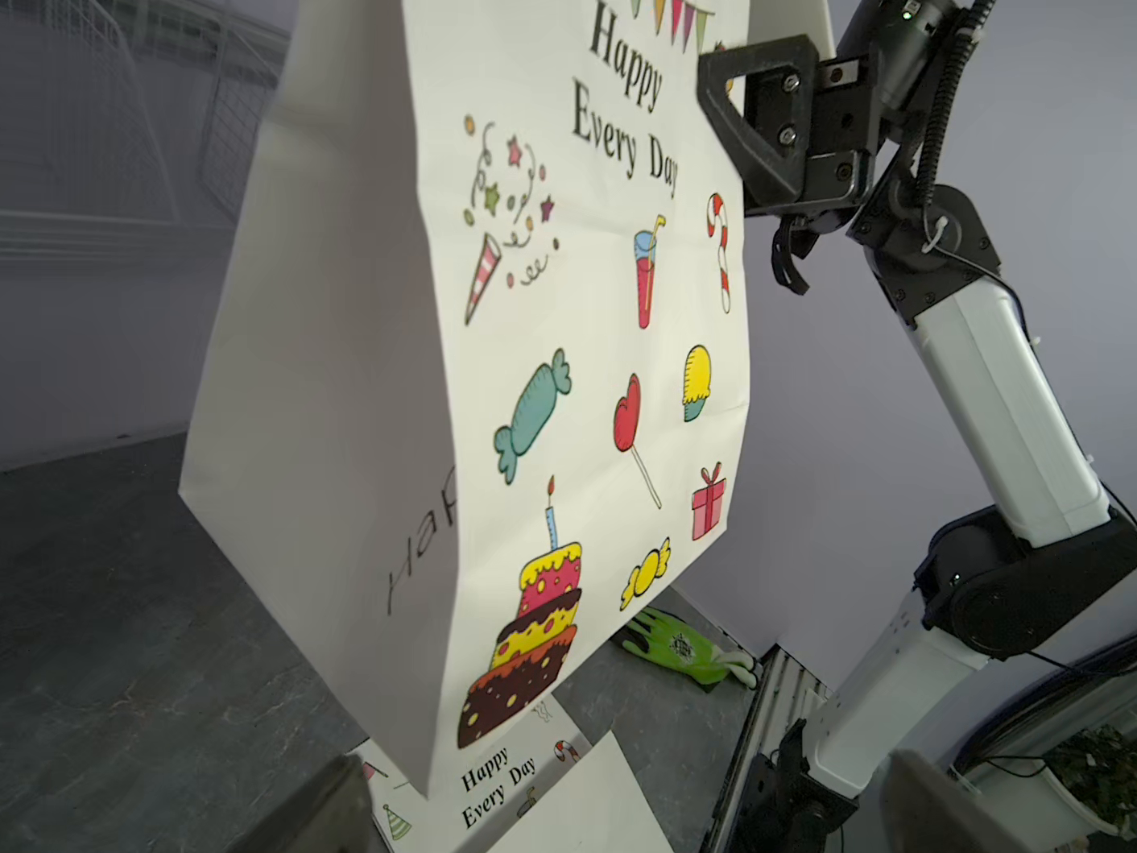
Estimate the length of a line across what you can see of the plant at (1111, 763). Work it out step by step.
Physical span: about 10.2 cm
Opposite edges: (1077, 798), (1132, 743)
Apparent span = sqrt((1132 - 1077)^2 + (798 - 743)^2) = 78 px
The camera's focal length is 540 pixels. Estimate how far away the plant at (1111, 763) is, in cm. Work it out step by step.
Depth = focal length * physical span / apparent span = 540 * 10.2 / 78 = 70.6 cm
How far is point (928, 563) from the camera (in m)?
0.424
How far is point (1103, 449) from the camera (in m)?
0.613
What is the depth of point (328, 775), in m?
0.087
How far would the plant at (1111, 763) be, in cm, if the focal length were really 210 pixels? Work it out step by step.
Depth = focal length * physical span / apparent span = 210 * 10.2 / 78 = 27.5 cm
